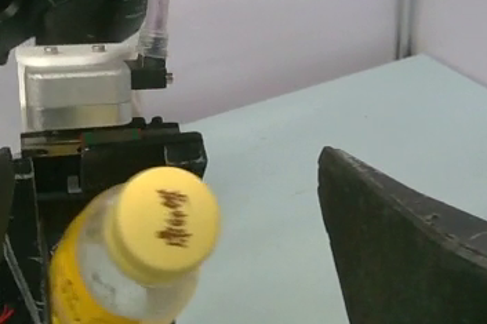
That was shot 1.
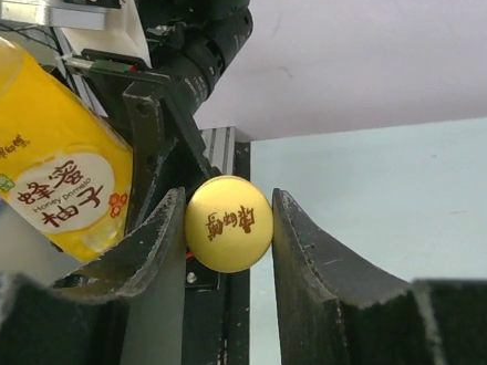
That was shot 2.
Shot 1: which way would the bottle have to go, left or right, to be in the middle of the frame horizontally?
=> Right
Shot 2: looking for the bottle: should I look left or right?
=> Left
